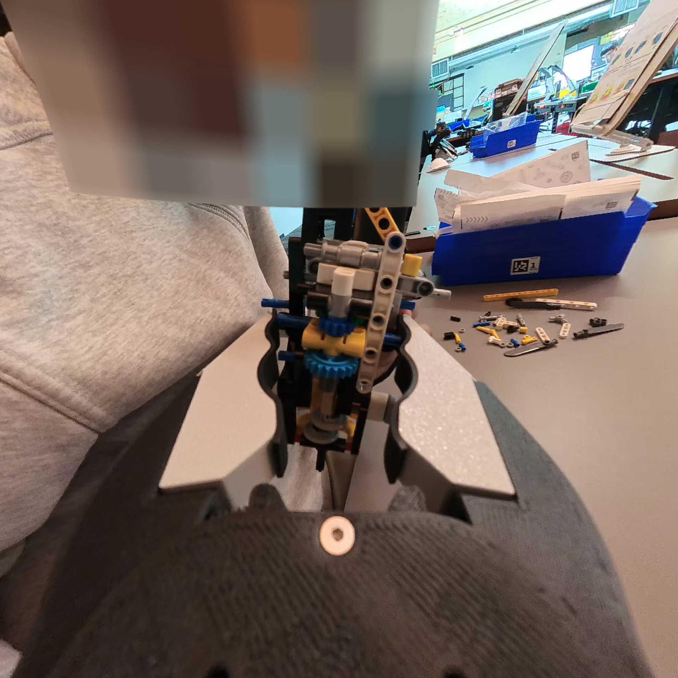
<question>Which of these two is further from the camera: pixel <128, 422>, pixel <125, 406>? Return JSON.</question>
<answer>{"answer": "pixel <128, 422>"}</answer>
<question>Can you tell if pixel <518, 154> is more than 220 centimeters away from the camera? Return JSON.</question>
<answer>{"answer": false}</answer>
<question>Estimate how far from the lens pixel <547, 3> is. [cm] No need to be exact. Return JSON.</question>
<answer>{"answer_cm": 393}</answer>
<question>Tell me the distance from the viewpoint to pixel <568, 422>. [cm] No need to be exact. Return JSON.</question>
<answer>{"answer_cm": 28}</answer>
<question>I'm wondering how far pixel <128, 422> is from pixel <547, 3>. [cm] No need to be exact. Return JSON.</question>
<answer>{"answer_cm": 672}</answer>
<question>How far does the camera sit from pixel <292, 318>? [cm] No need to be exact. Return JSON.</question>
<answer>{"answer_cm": 13}</answer>
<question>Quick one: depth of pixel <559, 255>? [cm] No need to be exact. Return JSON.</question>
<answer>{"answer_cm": 46}</answer>
